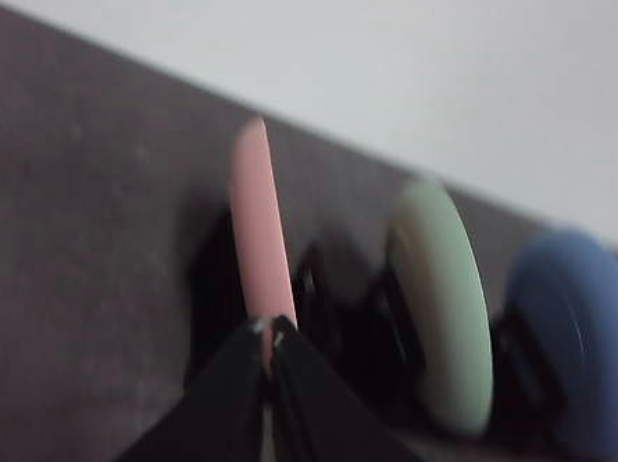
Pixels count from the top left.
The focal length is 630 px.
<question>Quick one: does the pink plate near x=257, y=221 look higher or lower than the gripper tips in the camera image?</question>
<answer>Higher</answer>
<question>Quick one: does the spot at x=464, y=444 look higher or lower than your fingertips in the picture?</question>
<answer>Lower</answer>
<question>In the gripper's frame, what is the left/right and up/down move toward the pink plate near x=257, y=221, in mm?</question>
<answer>Left: 7 mm, down: 73 mm</answer>
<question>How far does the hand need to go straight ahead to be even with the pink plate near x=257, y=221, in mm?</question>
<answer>Roughly 225 mm</answer>
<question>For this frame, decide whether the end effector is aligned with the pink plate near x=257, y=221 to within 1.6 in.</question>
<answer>No</answer>
